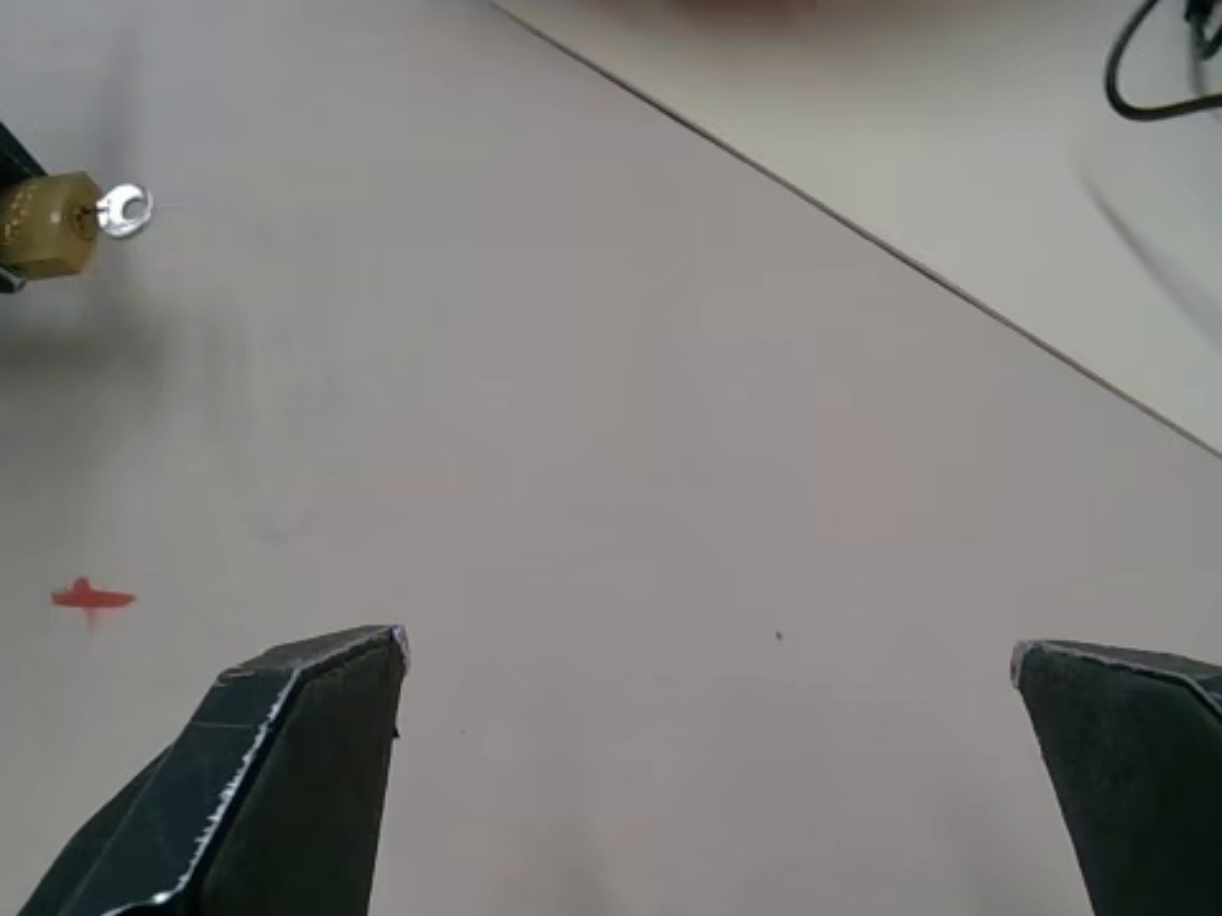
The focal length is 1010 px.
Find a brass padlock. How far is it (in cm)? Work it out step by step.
Position in the image: (44, 223)
Opposite edges: (54, 178), (70, 273)
Apparent span = √((70 - 54)² + (273 - 178)²) = 96 px
Actual span ≈ 2.2 cm
Depth = focal length × actual span / apparent span = 1010 × 2.2 / 96 = 23.1 cm
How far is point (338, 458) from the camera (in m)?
0.232
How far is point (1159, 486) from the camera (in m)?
0.249
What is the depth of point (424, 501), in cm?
22.6
